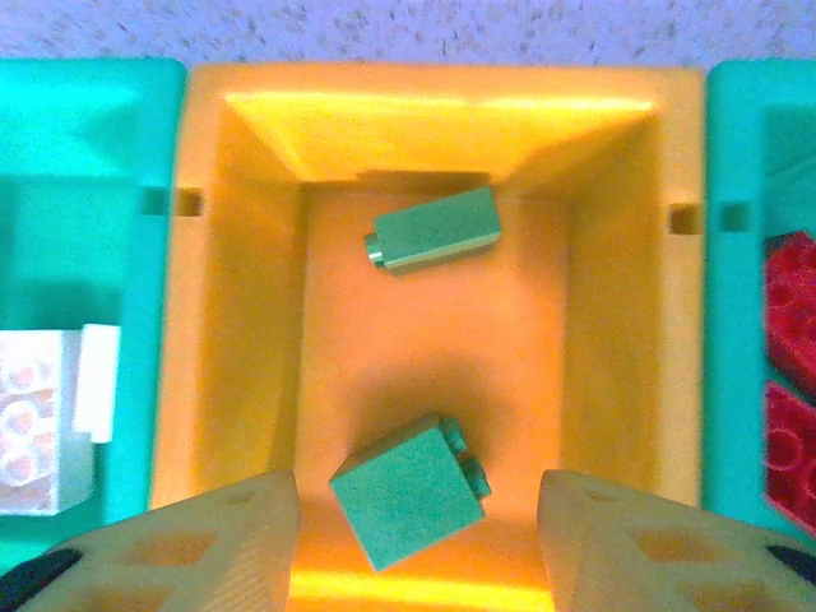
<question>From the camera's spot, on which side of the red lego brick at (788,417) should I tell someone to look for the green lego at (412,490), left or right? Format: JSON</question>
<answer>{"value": "left"}</answer>
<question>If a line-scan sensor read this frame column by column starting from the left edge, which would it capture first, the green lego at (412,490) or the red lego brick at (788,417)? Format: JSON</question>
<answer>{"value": "the green lego"}</answer>
